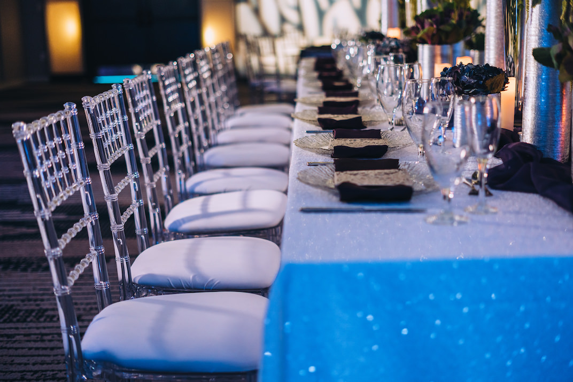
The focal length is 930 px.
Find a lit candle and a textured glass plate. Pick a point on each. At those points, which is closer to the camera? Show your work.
Lit candle: at (508, 104), depth ≈ 243.3 cm
Textured glass plate: at (327, 176), depth ≈ 205.2 cm
Depths: 205.2 < 243.3
Answer: textured glass plate
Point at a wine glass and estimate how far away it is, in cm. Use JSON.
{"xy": [443, 160], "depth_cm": 175.8}
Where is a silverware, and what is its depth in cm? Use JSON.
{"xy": [364, 209], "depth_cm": 185.8}
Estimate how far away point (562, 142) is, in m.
2.22
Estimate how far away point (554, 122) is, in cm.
221.9
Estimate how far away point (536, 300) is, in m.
1.69
